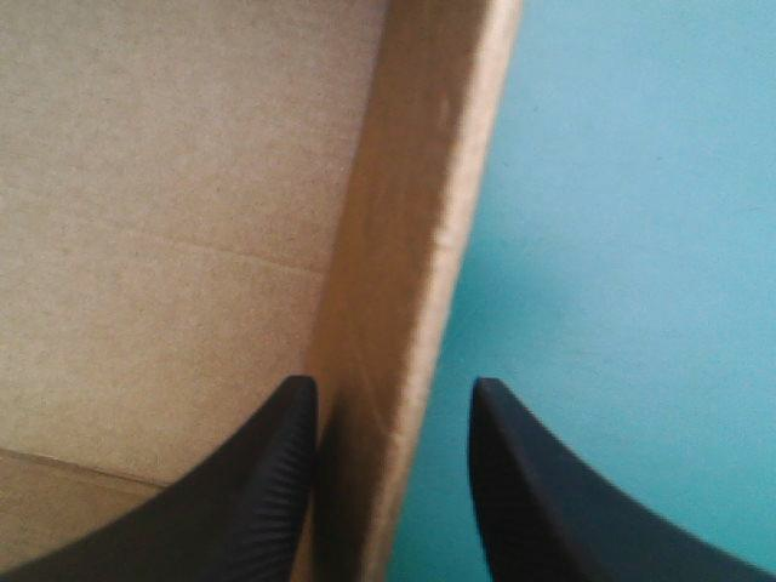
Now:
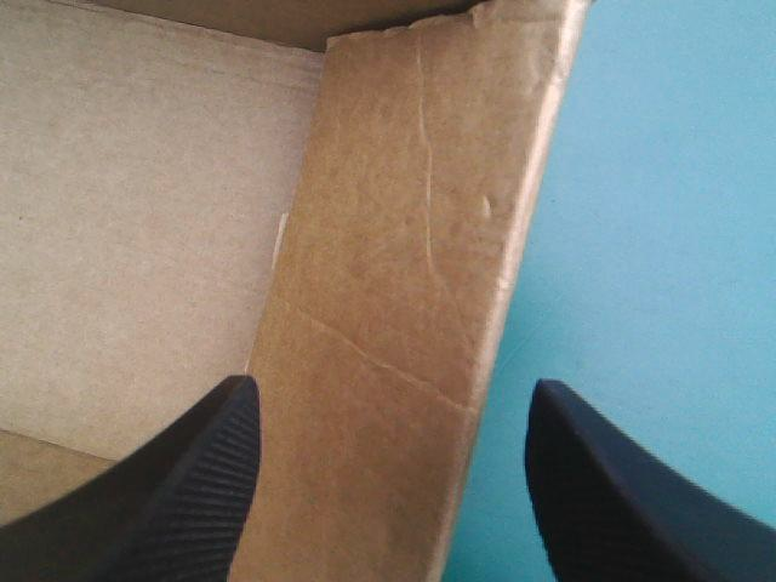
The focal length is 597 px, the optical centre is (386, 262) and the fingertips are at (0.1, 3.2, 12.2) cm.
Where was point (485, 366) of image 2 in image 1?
[417, 370]
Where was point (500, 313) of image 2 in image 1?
[441, 285]
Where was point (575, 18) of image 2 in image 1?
out of view
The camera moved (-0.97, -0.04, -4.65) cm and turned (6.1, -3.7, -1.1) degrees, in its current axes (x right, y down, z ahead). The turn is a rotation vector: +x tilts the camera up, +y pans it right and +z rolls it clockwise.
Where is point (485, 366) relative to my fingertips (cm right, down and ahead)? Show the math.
Same point in image 1: (417, 370)
Lens distortion: small
Corrected for the turn = (417, 370) rotated by (-6.1, 3.7, 1.1) degrees = (454, 439)
Parallax in y = 439 - 366 = 73 px
Pixels from centre = 439 - 262 = 177 px
Depth = (focal length × move down - pixels from centre × move ahead) / parallax = (597 × (-0.04) - 177 × (-4.65)) / 73 = (-23.88 - (-823.05)) / 73 = 799.17 / 73 = 10.9 cm
Right of the camera = (x - centre x) × depth / focal length = (485 - 386) × 10.9 / 597 = 1.8 cm
Down from the camera = (y - centre y) × depth / focal length = (366 - 262) × 10.9 / 597 = 1.9 cm
Offset = (right, down, depth) - fingertips = (1.8, 1.9, 10.9) - (0.1, 3.2, 12.2) = (1.7, -1.3, -1.3) cm
Would closing now pinch that exact spot? maybe
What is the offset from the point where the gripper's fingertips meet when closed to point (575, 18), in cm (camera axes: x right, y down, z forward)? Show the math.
Same point in image 1: out of view, so can't triangulate
Estimated depth ≈ 11.5 cm
Right of the camera = (x - centre x) × depth / focal length = (575 - 386) × 11.5 / 597 = 3.6 cm
Down from the camera = (y - centre y) × depth / focal length = (18 - 262) × 11.5 / 597 = -4.7 cm
Offset = (right, down, depth) - fingertips = (3.6, -4.7, 11.5) - (0.1, 3.2, 12.2) = (3.5, -7.9, -0.7) cm
Would closing now pinch that exact spot? no
